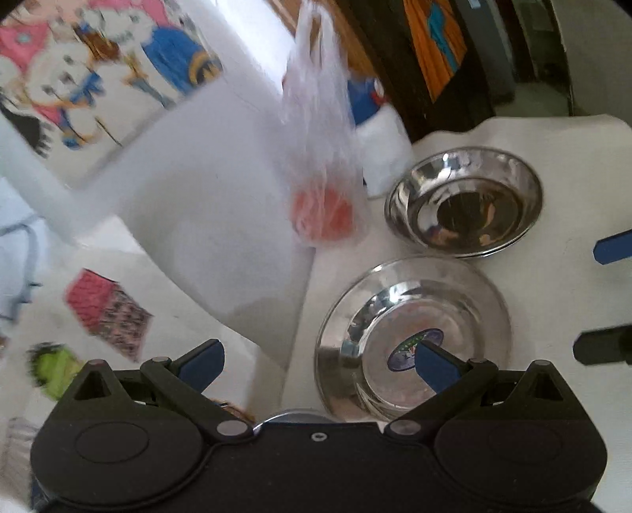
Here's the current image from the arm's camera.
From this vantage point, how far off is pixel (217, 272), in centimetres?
I'd estimate 24.3 cm.
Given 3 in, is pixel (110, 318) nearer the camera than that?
no
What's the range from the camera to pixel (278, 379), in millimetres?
Looks like 270 mm.
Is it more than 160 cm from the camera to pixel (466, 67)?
no
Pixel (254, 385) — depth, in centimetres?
I'd say 24.6 cm.
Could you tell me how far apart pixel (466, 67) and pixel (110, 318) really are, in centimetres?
approx 119.3 cm
